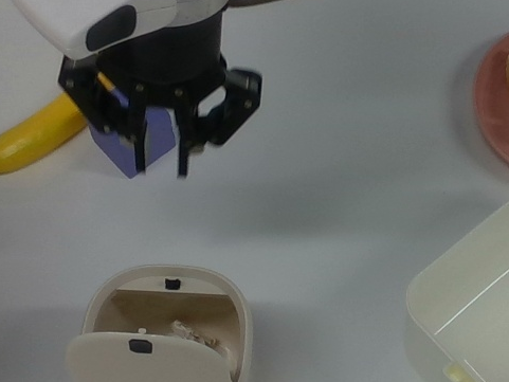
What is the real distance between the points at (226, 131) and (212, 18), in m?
0.113
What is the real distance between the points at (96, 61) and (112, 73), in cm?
1.4
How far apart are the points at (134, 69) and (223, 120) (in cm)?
9.1
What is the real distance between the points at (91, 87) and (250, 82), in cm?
10.7
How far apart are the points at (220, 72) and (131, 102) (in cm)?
6.5
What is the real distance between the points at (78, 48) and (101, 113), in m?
0.150
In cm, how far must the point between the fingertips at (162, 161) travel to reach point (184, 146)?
4.0
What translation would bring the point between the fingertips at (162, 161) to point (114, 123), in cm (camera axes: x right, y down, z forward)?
-2.6, -2.4, -4.6
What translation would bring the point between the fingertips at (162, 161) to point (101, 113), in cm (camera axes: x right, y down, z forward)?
-3.2, -2.8, -6.3
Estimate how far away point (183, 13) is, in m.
0.536
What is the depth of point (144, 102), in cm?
63.7
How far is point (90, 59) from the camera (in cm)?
62.8
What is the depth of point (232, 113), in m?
0.651
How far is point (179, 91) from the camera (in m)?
0.622
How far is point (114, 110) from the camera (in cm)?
67.0
